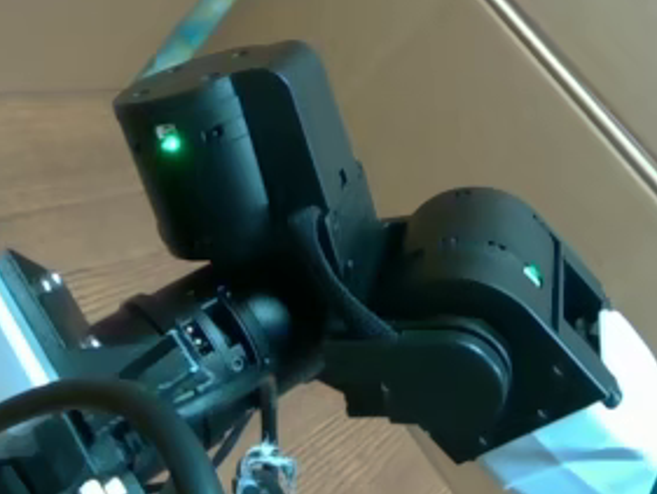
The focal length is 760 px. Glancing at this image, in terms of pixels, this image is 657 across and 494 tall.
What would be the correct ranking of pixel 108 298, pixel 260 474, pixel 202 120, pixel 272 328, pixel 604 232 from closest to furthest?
pixel 260 474 < pixel 202 120 < pixel 272 328 < pixel 108 298 < pixel 604 232

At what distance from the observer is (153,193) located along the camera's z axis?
0.839 feet

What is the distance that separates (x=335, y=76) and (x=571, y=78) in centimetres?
29.4

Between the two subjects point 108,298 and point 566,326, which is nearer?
point 566,326

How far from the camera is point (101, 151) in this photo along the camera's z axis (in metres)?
0.962

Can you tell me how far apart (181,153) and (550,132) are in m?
0.719

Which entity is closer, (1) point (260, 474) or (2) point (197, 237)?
(1) point (260, 474)

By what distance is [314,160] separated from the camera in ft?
0.807

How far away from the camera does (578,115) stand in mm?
874

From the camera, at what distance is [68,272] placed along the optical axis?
79.7 centimetres

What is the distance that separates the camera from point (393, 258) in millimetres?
270

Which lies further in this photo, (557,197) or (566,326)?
(557,197)

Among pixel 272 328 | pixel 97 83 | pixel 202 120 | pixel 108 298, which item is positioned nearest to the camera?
pixel 202 120

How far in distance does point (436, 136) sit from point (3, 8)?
52.5 cm

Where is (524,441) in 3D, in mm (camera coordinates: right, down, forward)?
(63, 63, 258)

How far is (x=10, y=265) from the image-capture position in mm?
170

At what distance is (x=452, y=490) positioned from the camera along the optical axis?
103.4 cm

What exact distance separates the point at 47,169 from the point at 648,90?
26.42 inches

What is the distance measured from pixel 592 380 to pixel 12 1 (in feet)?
2.442

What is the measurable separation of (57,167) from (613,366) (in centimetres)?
76.2

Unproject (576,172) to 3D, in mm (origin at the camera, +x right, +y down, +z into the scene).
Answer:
(273, -84, 887)

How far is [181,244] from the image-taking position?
26.0 centimetres

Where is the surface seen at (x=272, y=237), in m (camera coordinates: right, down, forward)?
(-0.020, -0.003, 0.256)
